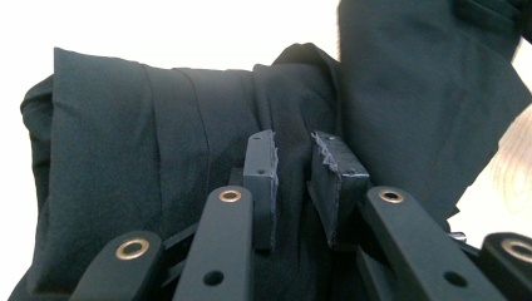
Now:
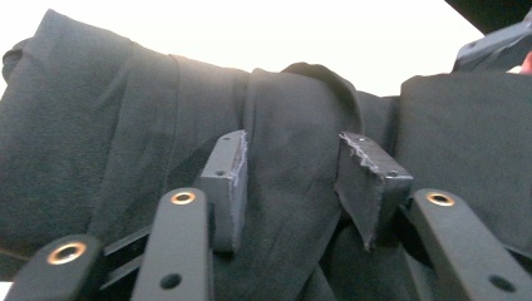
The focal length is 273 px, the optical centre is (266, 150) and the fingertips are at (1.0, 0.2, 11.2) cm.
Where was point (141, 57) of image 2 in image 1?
[156, 79]
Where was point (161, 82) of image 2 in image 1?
[182, 100]
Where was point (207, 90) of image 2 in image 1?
[222, 98]
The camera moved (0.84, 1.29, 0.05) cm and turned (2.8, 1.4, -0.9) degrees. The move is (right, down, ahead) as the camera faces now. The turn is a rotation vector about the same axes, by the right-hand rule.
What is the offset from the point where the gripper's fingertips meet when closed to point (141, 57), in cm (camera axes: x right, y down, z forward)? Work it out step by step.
Match in image 1: (156, 79)
Lens distortion: small
Without the rotation = (156, 79) rotated by (-2.8, -1.4, 0.9) degrees = (151, 91)
Disparity in y = 91 - 57 = 34 px
Pixels from centre = 91 - 150 = -59 px
Depth = (focal length × move down - pixels from centre × move ahead) / disparity = (273 × 1.29 - (-59) × 0.05) / 34 = (352.17 - (-2.95)) / 34 = 355.12 / 34 = 10.4 cm
Right of the camera = (x - centre x) × depth / focal length = (141 - 266) × 10.4 / 273 = -4.8 cm
Down from the camera = (y - centre y) × depth / focal length = (57 - 150) × 10.4 / 273 = -3.5 cm
Offset = (right, down, depth) - fingertips = (-4.8, -3.5, 10.4) - (1.0, 0.2, 11.2) = (-5.8, -3.7, -0.8) cm
Would closing now pinch that exact spot? no
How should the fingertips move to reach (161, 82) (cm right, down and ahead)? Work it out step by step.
Match in image 1: (182, 100)
Lens distortion: small
Without the rotation = (182, 100) rotated by (-2.8, -1.4, 0.9) degrees = (176, 112)
Disparity in y = 112 - 82 = 30 px
Pixels from centre = 112 - 150 = -38 px
Depth = (focal length × move down - pixels from centre × move ahead) / disparity = (273 × 1.29 - (-38) × 0.05) / 30 = (352.17 - (-1.9)) / 30 = 354.07 / 30 = 11.8 cm
Right of the camera = (x - centre x) × depth / focal length = (161 - 266) × 11.8 / 273 = -4.5 cm
Down from the camera = (y - centre y) × depth / focal length = (82 - 150) × 11.8 / 273 = -2.9 cm
Offset = (right, down, depth) - fingertips = (-4.5, -2.9, 11.8) - (1.0, 0.2, 11.2) = (-5.5, -3.1, 0.6) cm
Would closing now pinch that exact spot? no
